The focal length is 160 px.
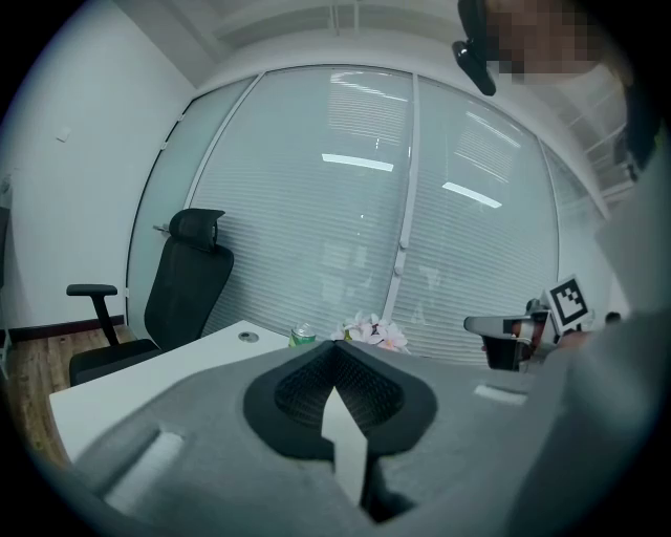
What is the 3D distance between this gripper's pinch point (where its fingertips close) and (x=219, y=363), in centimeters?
38.1

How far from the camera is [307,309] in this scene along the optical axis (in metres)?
0.598

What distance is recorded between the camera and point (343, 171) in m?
0.603

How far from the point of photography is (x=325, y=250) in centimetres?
60.0

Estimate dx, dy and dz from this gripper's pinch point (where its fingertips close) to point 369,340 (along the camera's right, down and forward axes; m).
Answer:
(0.060, 0.096, 0.183)

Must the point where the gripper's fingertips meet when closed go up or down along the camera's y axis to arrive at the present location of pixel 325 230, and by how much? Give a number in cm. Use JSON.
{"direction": "up", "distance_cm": 19.0}

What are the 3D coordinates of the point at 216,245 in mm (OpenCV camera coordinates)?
(-456, -75, 523)

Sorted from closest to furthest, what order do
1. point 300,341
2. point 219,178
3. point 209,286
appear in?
point 300,341
point 209,286
point 219,178

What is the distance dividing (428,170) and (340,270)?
577mm

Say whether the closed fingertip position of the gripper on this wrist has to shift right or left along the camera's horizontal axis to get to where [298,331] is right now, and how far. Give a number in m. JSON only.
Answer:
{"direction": "left", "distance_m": 0.100}

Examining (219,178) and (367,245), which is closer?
(367,245)

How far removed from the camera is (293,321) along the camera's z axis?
0.601m

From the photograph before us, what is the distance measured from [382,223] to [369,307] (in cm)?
32.4

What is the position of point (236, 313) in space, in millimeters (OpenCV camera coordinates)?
(-442, 214, 627)

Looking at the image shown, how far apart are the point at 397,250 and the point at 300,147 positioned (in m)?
0.632

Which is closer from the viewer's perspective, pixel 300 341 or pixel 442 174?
pixel 300 341

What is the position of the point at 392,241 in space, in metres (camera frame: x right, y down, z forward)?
(0.218, -0.090, 0.578)

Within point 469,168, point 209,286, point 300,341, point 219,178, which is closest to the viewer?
point 300,341

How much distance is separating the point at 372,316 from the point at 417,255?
332mm

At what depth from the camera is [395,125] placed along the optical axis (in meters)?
0.586

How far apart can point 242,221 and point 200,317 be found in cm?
43.0

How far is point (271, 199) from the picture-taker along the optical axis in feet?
2.064

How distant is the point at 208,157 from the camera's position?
2.195ft

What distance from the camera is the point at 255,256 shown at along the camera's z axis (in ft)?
2.059

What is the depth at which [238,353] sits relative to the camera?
353 millimetres

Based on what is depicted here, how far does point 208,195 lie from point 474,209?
1.298 m

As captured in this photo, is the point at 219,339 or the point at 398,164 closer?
the point at 219,339
